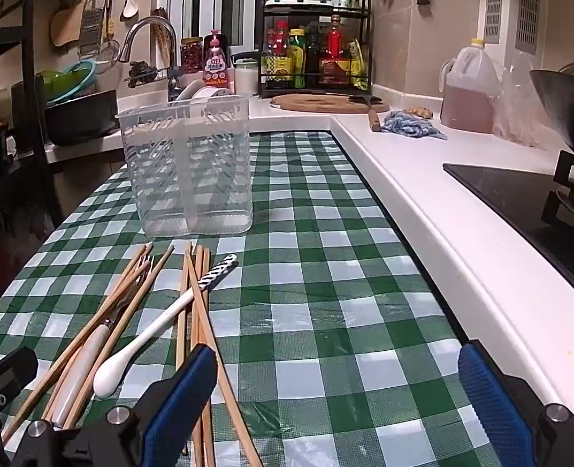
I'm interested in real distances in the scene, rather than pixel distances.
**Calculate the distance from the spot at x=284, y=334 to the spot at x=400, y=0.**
99.8 cm

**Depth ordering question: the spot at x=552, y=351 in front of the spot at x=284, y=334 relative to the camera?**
Yes

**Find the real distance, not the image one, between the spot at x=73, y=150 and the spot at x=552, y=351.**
100.8 cm

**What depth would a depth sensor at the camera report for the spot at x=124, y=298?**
28.3 cm

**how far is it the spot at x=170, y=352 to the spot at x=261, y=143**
57.8 cm

